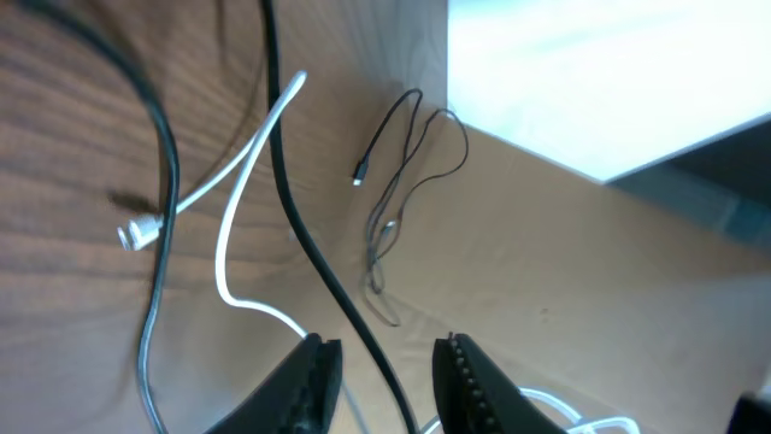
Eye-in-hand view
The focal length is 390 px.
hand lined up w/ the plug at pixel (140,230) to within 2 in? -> no
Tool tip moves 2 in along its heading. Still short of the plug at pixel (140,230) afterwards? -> yes
